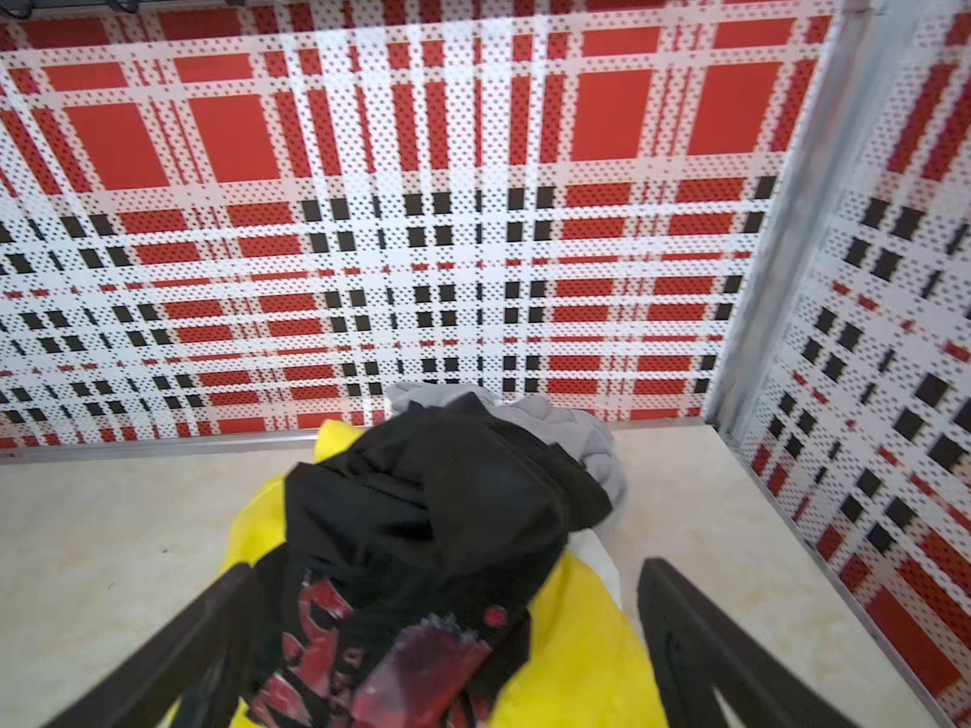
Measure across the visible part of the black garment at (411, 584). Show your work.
Real span ≈ 15.6 cm
Edge pixels: (285, 514), (528, 649)
Span in the image = √((528 - 285)² + (649 - 514)²) = 278 px
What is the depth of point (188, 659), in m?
0.062
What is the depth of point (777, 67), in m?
0.370
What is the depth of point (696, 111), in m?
0.388
